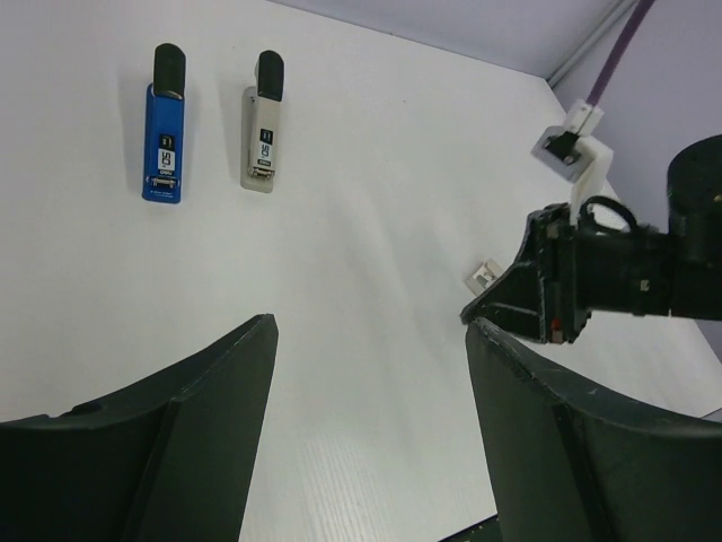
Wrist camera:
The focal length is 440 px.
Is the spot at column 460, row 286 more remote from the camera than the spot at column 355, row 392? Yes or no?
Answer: Yes
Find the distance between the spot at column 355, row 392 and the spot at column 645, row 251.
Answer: 25.0 cm
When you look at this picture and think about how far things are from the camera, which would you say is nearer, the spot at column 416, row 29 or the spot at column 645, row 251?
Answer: The spot at column 645, row 251
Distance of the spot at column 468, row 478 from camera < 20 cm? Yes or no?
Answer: No
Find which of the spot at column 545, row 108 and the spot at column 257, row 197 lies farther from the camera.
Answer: The spot at column 545, row 108
